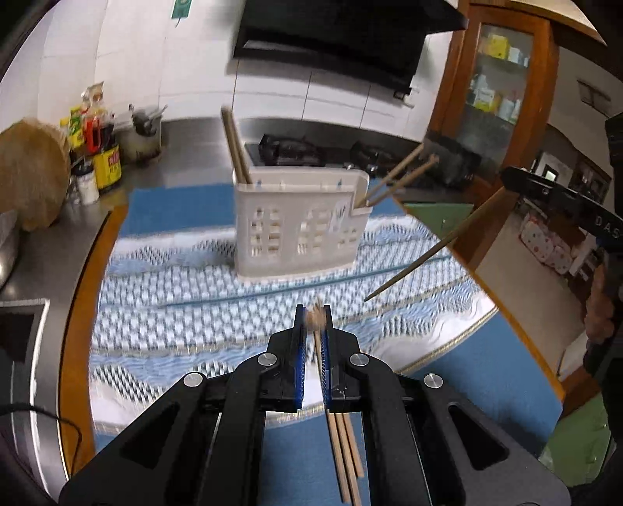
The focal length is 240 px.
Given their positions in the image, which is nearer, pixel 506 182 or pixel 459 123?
pixel 506 182

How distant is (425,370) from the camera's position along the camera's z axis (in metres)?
0.268

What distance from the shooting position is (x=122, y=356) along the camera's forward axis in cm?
19.5

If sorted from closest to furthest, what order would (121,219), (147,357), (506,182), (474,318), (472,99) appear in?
(506,182), (147,357), (474,318), (121,219), (472,99)

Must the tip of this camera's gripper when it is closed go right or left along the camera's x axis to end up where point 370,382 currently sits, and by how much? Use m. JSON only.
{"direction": "right", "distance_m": 0.018}

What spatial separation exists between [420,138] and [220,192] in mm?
1358

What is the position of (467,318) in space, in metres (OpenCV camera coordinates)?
(0.273, 0.119, 0.352)

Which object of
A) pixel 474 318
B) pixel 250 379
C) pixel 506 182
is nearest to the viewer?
pixel 250 379

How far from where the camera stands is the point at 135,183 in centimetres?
53.8

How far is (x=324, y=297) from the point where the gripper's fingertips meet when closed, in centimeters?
21.3

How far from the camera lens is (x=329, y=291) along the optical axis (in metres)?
0.351

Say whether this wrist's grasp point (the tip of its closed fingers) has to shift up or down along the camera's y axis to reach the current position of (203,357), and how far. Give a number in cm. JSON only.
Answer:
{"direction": "down", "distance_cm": 8.6}

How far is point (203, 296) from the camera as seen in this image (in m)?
0.294

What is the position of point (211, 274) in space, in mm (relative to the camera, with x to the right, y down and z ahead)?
(-150, 33, 328)

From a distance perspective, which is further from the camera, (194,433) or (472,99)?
(472,99)

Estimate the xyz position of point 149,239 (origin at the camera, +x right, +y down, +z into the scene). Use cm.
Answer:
(-29.3, -2.2, 35.6)

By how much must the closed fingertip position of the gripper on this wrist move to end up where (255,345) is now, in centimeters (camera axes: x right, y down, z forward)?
(-6.9, 7.7, 13.3)

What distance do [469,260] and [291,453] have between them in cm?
142.6

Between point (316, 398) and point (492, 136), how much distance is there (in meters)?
1.476

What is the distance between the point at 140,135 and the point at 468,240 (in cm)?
162.2

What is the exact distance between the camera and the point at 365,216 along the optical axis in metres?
0.340

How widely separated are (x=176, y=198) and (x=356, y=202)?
37.8cm

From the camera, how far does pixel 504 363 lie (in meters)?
0.280

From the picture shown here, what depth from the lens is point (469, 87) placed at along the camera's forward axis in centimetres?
95.7

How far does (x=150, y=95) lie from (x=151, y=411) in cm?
109.8

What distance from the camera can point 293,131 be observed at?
39.80 inches
